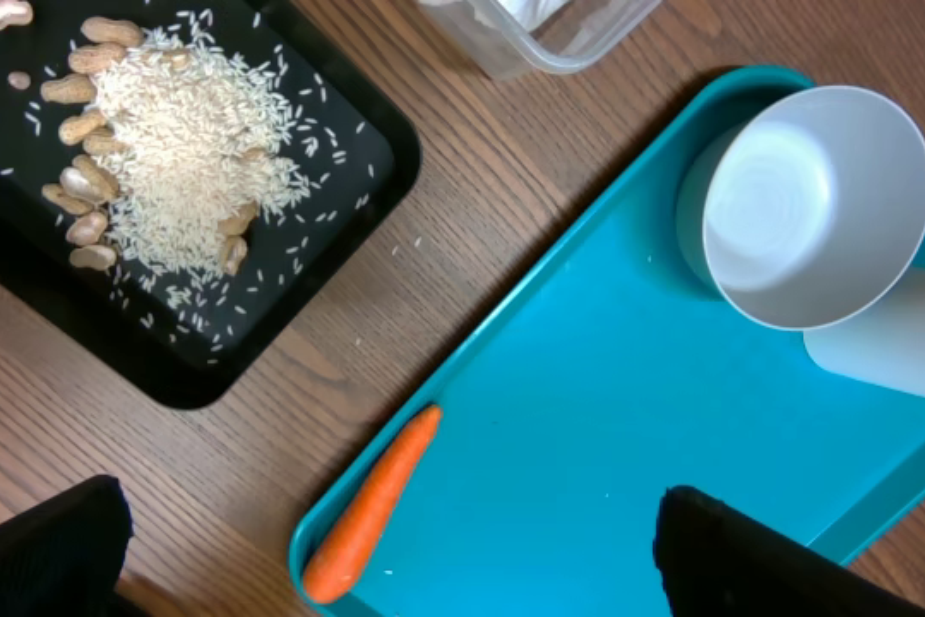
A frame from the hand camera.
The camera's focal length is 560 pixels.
Q: If this photo were turned upside down, which would then appear higher in it: the white cup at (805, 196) or the carrot?
A: the carrot
Q: After releasing the carrot, which way in the camera image should the wrist move to get to the white cup, left or right?
A: right
Q: Between saying the white cup is on the photo's right and saying it is on the photo's left, which is the mistake, the first or the second?
A: the second
Q: In pixel coordinates with the origin at the top-left and y increasing downward, which has the larger y value: the carrot or the white cup?
A: the carrot
